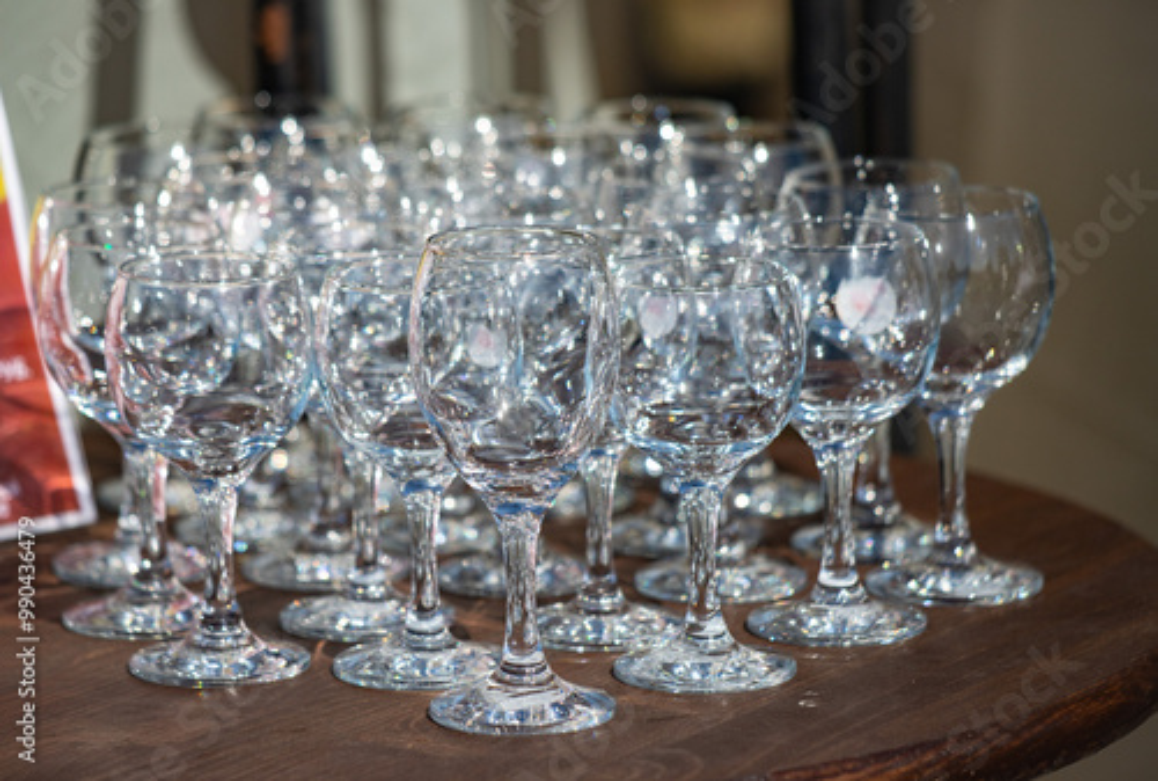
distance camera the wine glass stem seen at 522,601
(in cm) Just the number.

98.5

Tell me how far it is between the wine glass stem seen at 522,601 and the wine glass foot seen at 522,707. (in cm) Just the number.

3.6

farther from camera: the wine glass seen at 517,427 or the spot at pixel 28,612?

spot at pixel 28,612

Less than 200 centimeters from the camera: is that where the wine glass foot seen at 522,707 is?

yes

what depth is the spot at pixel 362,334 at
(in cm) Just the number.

100.6

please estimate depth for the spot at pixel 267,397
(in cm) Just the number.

102.2

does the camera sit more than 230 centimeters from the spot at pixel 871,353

no

